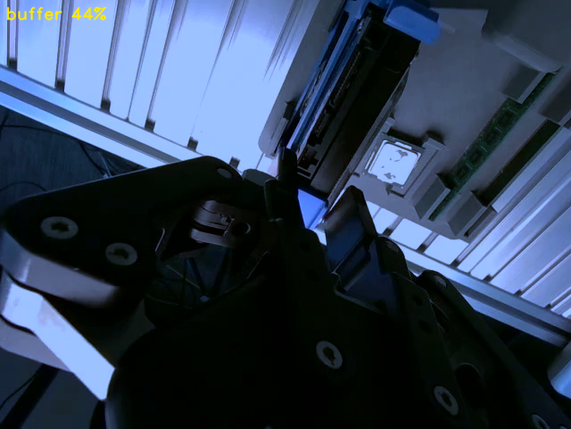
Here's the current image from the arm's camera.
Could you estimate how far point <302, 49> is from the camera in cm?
26.3
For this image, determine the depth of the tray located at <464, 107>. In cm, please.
26.9
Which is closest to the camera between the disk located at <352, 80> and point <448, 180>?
disk located at <352, 80>
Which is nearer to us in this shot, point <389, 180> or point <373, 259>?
point <373, 259>
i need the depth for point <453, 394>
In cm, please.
6.8
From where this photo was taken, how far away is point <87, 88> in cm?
29.7
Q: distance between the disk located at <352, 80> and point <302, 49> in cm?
15.4
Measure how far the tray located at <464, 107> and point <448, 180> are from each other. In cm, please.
6.0
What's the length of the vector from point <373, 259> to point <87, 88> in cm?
29.4
